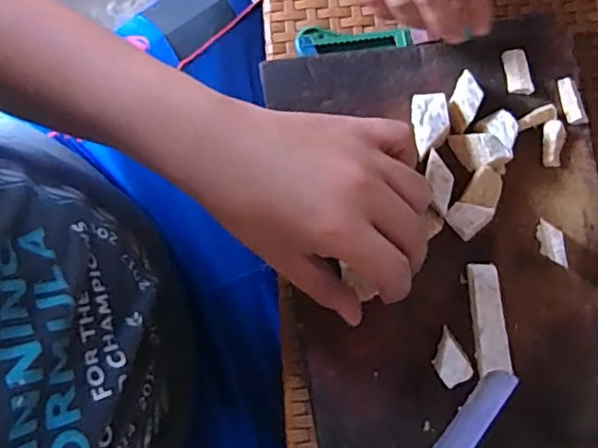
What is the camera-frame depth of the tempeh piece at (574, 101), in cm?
41.7
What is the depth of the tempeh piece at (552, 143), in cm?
41.4
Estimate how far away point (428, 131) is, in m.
0.391
